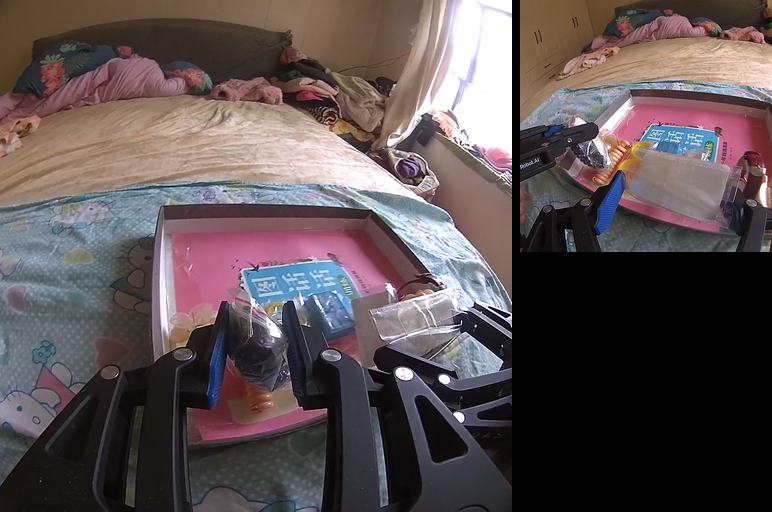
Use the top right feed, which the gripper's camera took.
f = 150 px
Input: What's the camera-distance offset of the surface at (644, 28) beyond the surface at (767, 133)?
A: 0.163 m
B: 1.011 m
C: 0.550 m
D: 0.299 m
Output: B
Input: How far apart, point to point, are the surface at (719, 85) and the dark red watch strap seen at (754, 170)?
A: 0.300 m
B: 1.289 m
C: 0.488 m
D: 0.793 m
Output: A
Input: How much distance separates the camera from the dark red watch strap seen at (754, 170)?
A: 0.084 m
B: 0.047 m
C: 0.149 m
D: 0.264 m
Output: A
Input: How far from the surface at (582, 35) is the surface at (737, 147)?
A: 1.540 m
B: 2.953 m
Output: B
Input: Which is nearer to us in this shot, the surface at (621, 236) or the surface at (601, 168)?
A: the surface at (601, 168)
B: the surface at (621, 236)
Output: B
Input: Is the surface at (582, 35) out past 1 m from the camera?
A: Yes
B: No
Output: A
